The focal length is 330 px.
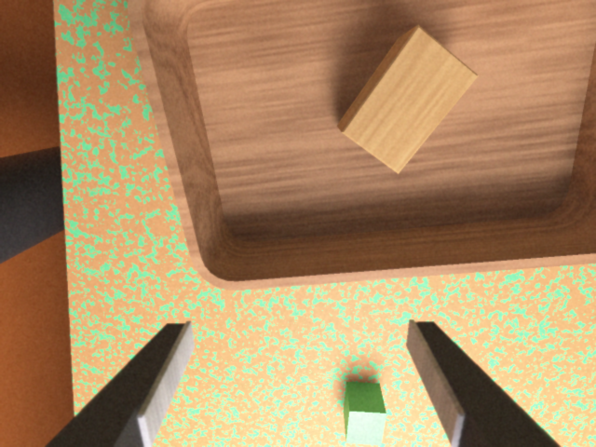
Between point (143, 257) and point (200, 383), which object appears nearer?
point (143, 257)

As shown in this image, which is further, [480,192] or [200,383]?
[200,383]

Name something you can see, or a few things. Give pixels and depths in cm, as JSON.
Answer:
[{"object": "bin", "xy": [330, 196], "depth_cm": 21.1}, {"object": "block", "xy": [406, 98], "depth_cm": 15.2}]

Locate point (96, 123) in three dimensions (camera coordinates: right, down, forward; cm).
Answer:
(-12.6, -6.2, 20.4)

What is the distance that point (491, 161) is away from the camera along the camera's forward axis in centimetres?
19.8

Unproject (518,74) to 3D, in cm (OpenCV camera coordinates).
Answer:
(12.1, -8.2, 18.1)

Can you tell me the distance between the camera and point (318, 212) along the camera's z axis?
0.706 ft

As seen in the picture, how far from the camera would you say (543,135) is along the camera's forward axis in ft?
0.63

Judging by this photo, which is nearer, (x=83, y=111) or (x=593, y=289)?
(x=83, y=111)

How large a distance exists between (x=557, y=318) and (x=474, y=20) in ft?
0.70

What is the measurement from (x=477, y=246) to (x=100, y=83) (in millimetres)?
239

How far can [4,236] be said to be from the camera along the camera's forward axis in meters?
0.27

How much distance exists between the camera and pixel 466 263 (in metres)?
0.17

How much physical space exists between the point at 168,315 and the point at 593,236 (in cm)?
27.8

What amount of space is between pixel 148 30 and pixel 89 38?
0.252 feet

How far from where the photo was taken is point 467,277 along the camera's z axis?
23.1 centimetres

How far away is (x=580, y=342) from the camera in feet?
0.81

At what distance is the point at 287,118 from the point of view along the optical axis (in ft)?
0.64
